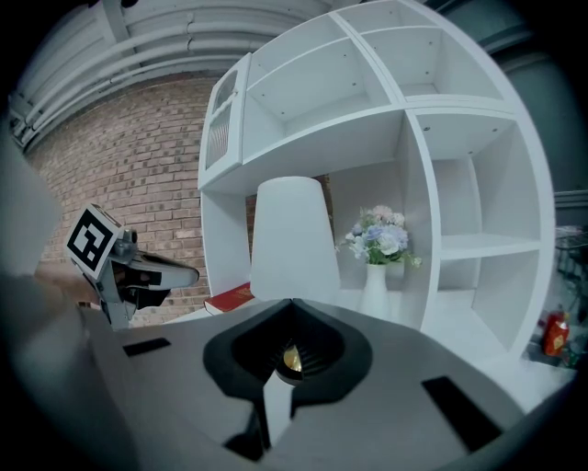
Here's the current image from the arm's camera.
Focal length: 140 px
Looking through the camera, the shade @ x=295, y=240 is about 17.7 centimetres away.
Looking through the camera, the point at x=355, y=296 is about 43.2 centimetres away.
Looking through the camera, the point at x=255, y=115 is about 39.8 centimetres away.
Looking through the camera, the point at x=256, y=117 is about 40.3 centimetres away.
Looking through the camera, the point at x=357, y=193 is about 81.5 centimetres away.
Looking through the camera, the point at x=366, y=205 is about 77.1 centimetres away.
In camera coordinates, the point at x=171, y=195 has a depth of 64.9 centimetres.
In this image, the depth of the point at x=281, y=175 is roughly 47.2 centimetres.
